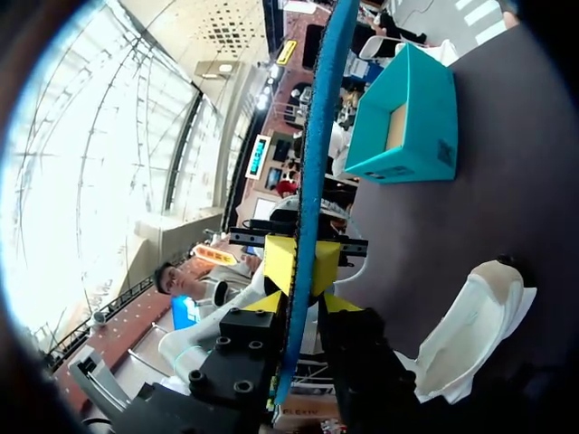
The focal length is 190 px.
closer to camera: the spot at pixel (381, 259) or the spot at pixel (233, 183)? Answer in JSON.
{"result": "spot at pixel (381, 259)"}
closer to camera: the spot at pixel (411, 101) or the spot at pixel (159, 140)? Answer in JSON.
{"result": "spot at pixel (411, 101)"}
closer to camera: the spot at pixel (343, 295) or the spot at pixel (184, 232)? Answer in JSON.
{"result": "spot at pixel (343, 295)"}
How far away from the viewer does the spot at pixel (185, 109) sit, in cm? Answer in JSON.
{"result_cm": 460}
I'm wondering how far the spot at pixel (343, 295) is from the spot at pixel (185, 109). Measure in cm. Answer in JSON.
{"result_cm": 693}
